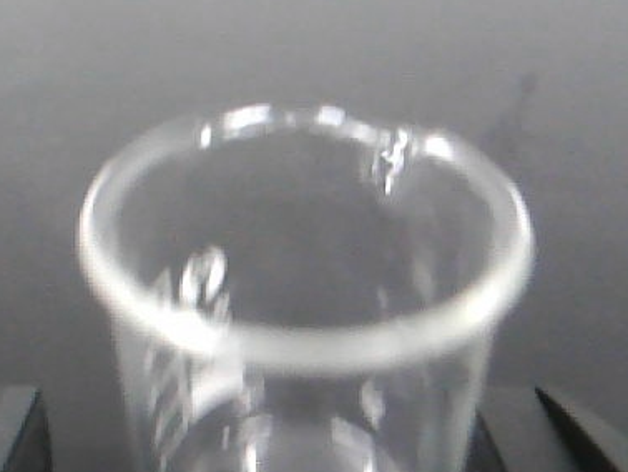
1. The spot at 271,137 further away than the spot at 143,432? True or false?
True
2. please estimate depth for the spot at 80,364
131 mm
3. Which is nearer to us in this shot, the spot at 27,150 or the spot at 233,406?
The spot at 233,406
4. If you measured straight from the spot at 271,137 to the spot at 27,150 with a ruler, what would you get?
58 mm
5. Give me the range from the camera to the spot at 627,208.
169 mm
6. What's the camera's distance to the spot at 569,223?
163 mm
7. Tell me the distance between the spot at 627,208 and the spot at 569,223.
14 mm
